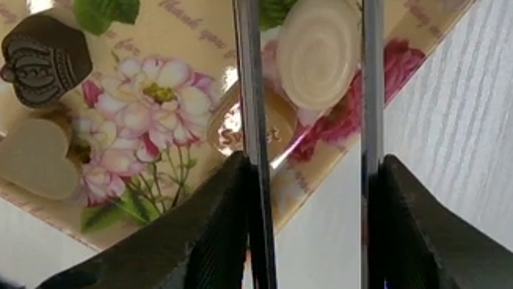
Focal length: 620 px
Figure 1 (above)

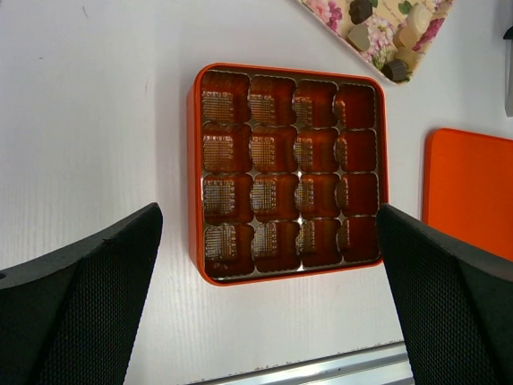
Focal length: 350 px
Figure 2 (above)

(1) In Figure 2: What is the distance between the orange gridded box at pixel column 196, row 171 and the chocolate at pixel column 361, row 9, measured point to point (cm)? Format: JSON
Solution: {"value_cm": 25.5}
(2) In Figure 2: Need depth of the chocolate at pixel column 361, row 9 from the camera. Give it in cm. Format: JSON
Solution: {"value_cm": 37.9}
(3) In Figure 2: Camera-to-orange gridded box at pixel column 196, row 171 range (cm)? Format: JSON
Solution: {"value_cm": 27.8}
